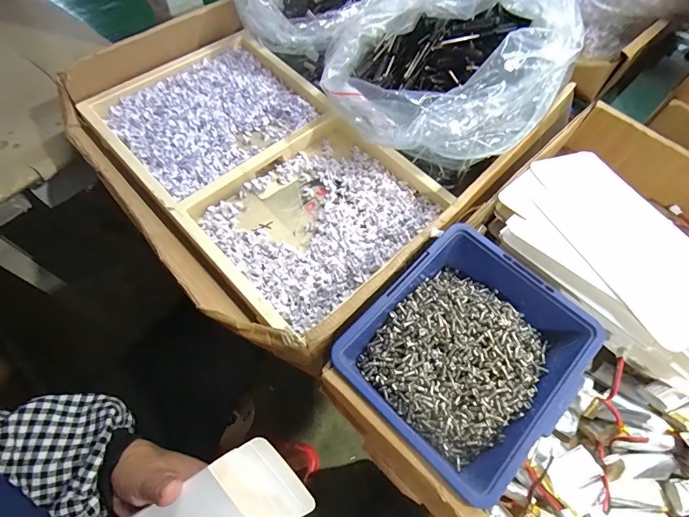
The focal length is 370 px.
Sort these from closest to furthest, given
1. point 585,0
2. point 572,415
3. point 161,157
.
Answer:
point 572,415 → point 161,157 → point 585,0

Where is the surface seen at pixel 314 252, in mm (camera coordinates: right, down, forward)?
(-25, -5, 313)

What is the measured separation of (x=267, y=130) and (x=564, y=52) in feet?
0.870

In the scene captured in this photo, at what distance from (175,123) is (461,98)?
0.257 m

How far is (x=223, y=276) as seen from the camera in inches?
11.67

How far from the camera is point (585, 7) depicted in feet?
1.539

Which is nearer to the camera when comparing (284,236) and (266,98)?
(284,236)

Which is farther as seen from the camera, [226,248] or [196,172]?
[196,172]

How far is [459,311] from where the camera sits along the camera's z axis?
0.839 ft

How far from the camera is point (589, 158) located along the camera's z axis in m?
0.333

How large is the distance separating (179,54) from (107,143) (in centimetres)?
12.5

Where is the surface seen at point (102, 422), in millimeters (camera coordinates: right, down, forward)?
(-202, 137, 311)

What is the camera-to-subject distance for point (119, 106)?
1.207ft

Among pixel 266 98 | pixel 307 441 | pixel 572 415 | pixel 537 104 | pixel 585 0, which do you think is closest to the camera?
pixel 572 415

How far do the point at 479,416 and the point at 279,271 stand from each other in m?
0.176

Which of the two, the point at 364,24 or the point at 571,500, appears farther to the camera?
the point at 364,24

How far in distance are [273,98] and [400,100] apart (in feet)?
0.465

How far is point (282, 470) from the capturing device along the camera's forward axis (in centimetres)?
27.1

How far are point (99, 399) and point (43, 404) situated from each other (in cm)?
3.9

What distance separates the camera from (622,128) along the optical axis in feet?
1.175

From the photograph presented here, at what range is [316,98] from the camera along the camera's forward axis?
0.386 meters

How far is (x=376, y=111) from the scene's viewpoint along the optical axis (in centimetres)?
32.4

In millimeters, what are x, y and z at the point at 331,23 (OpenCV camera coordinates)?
(-12, -225, 355)
